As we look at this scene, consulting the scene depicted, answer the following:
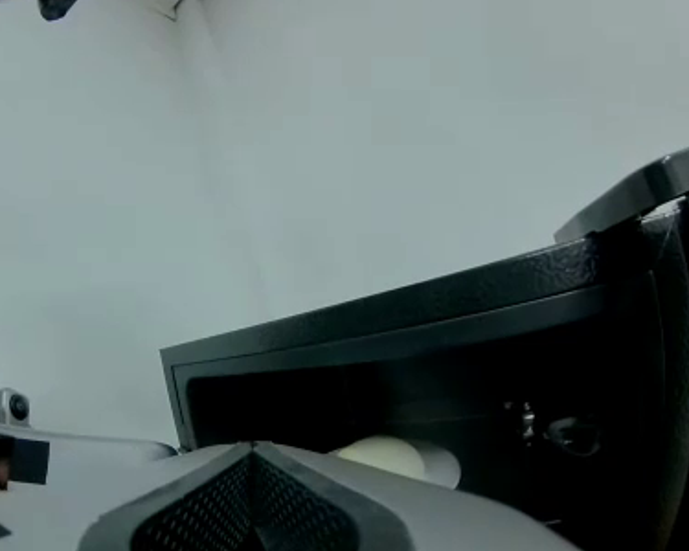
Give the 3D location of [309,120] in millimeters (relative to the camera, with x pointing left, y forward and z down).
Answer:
(71, 691, -404)

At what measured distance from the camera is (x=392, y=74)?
606mm

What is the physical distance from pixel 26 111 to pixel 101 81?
28.2 cm

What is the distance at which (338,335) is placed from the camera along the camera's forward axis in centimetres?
14.9

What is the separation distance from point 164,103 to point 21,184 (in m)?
0.587

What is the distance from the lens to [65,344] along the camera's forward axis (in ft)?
1.089

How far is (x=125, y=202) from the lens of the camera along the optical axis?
0.537 m

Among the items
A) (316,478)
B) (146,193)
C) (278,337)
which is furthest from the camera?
(146,193)

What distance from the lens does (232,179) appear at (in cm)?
78.4

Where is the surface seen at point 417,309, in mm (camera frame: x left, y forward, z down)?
(-35, 136, 16)

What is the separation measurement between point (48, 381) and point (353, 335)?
1.820ft

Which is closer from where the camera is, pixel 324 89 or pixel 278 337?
pixel 278 337

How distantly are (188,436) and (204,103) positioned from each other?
42.98 inches

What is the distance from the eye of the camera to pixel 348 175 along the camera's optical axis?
64.3 centimetres

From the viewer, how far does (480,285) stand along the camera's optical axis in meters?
0.126

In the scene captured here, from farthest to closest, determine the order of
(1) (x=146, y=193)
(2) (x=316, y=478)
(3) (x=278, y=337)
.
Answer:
(1) (x=146, y=193) > (3) (x=278, y=337) > (2) (x=316, y=478)

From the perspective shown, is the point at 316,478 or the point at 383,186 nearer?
the point at 316,478

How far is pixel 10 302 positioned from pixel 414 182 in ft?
2.692

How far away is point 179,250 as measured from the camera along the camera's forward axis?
63.9 cm

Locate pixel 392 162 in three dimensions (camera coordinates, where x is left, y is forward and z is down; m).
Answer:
(-0.108, 0.604, -0.239)

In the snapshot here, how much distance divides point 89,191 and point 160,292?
0.305 metres

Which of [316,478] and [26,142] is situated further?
[26,142]

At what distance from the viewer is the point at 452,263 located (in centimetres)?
55.2
